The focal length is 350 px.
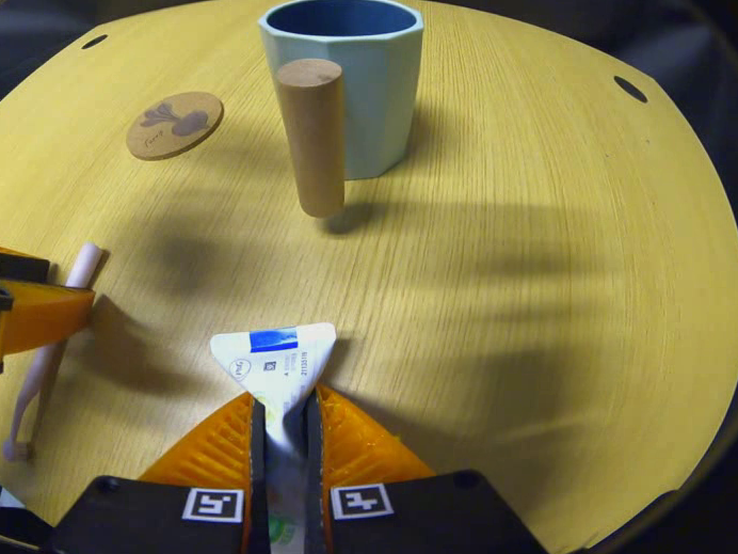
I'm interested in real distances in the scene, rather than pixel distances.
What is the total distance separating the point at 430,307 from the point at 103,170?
0.843 ft

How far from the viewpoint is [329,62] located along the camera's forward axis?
0.10 meters

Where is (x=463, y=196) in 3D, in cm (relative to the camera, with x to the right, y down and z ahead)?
(5.8, -5.2, 19.5)

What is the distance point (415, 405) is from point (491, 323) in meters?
0.06

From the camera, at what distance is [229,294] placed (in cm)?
16.5

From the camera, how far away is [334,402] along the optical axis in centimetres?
12.4

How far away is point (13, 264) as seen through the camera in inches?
4.73

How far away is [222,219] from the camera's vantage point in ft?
0.59

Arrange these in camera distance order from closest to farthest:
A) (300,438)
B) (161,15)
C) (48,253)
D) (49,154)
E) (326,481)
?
1. (326,481)
2. (300,438)
3. (48,253)
4. (49,154)
5. (161,15)

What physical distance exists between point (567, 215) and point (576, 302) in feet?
0.21

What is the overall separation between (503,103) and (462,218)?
0.15 meters

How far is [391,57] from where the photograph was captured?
0.12 m

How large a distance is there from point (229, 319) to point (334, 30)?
0.639 feet

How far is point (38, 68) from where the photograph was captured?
0.29 meters

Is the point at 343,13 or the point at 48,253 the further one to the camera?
the point at 48,253

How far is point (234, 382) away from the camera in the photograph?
0.15 m

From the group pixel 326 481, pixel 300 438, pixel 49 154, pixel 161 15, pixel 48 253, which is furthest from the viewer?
pixel 161 15

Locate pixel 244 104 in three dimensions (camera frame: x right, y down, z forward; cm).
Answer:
(-9.0, -15.4, 22.2)

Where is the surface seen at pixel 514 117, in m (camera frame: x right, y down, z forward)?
(0.126, -0.137, 0.230)

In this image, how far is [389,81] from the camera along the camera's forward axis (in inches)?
5.14

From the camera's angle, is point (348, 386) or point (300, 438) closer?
point (300, 438)
